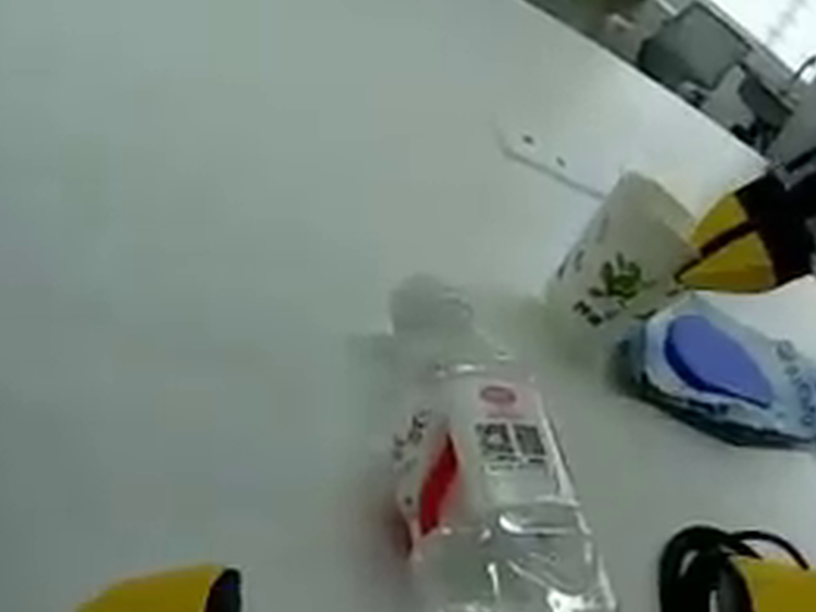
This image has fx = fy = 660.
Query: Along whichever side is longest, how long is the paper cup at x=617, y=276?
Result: 88 mm.
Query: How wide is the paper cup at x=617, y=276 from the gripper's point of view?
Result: 58 mm.
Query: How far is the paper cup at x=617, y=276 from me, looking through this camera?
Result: 328 mm.
